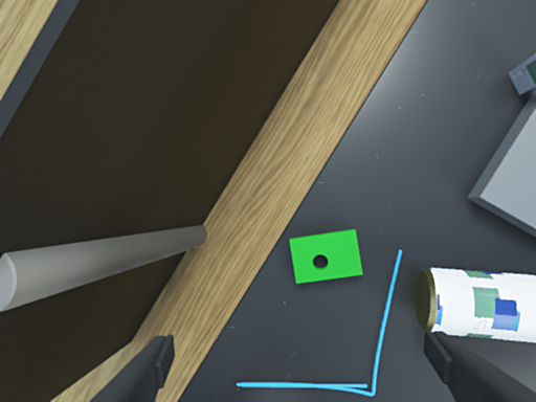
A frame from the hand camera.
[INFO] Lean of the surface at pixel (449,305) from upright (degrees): 84
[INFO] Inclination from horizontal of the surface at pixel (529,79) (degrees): 90
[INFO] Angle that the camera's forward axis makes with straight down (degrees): 7
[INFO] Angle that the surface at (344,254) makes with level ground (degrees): 0
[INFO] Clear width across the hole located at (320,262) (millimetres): 18
